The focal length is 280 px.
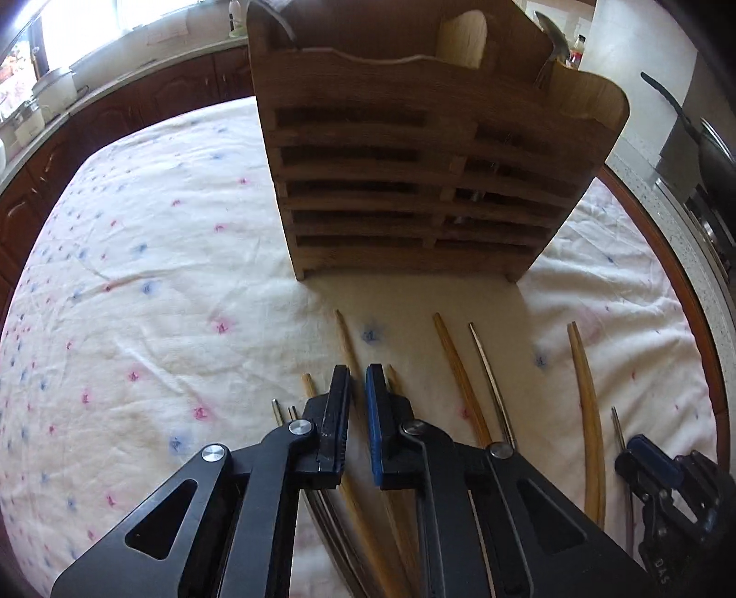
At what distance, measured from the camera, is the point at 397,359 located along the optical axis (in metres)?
0.132

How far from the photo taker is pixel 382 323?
14.2 centimetres

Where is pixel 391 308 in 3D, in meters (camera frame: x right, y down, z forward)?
(0.019, 0.003, 0.147)

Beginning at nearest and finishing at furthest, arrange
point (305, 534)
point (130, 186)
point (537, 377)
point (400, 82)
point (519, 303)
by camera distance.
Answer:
1. point (400, 82)
2. point (305, 534)
3. point (537, 377)
4. point (519, 303)
5. point (130, 186)

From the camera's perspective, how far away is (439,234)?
0.418 ft

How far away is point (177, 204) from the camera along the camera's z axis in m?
0.184

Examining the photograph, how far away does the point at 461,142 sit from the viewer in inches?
3.32

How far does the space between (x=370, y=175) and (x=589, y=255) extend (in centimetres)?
21.6

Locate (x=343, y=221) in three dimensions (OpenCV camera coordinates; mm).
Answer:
(-4, -35, 119)

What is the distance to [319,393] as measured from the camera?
122 mm

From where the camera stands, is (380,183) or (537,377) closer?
(380,183)

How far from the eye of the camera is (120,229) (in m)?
0.171

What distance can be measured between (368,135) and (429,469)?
10.2 centimetres

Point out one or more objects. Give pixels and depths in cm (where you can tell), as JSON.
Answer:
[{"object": "rack", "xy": [405, 193], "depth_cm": 10.8}, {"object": "cloth", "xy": [161, 229], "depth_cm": 17.1}, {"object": "spoon", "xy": [556, 39]}, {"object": "wood stick", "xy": [345, 340], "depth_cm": 13.6}]

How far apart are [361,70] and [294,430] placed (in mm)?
110

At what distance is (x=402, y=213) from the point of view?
118mm

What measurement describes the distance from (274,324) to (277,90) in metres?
0.106

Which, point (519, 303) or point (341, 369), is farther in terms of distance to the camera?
point (519, 303)
